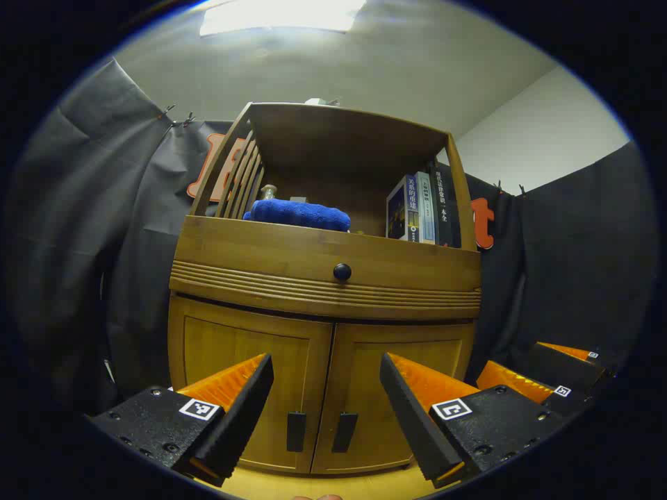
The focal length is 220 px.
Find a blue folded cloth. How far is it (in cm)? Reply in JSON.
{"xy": [299, 213], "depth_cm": 36.4}
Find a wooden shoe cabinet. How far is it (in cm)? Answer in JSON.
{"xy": [328, 277], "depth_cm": 30.5}
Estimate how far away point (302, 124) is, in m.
0.536
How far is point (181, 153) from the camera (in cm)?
66.3
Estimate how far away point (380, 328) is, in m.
0.302
